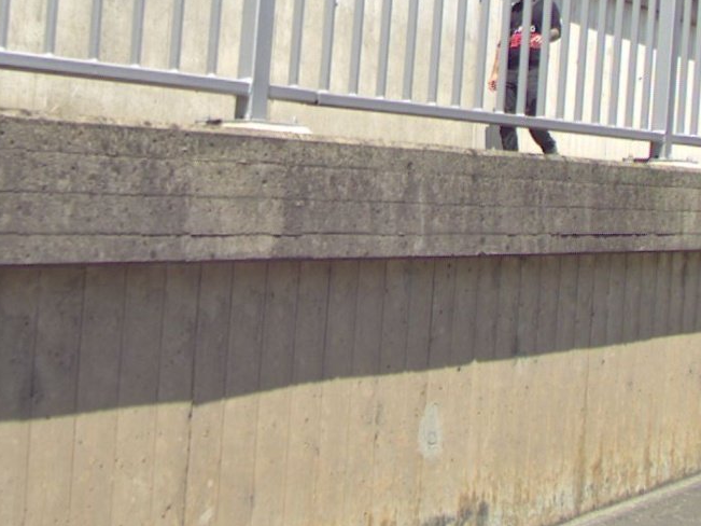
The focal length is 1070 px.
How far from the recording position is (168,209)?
2.64 m

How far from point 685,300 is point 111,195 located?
123 inches

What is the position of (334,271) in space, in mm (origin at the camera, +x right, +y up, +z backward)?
(-55, -20, -3227)

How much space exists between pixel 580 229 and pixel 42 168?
2262mm

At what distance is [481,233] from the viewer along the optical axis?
359 cm

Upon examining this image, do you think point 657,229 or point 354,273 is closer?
point 354,273

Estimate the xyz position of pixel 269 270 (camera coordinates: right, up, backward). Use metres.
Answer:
(-0.23, -0.02, -3.04)

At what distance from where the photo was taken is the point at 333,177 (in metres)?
3.07

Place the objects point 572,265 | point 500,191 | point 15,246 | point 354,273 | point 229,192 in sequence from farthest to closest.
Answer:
point 572,265
point 500,191
point 354,273
point 229,192
point 15,246

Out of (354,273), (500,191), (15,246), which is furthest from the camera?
(500,191)

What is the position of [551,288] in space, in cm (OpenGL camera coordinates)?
(74, -8, -413)

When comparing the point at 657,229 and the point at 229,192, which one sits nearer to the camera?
the point at 229,192

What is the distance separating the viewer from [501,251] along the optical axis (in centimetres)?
373

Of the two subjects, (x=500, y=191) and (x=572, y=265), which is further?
(x=572, y=265)

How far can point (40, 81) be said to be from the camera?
6428 millimetres

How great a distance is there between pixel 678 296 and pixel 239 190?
8.81 feet

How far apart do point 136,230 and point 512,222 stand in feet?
5.15

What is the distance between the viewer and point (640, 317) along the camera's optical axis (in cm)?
460

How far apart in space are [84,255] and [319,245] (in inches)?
31.5

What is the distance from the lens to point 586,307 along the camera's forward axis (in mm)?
4295

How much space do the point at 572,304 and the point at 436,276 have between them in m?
0.83

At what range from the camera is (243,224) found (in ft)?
9.27

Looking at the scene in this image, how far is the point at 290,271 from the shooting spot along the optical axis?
3.11 m
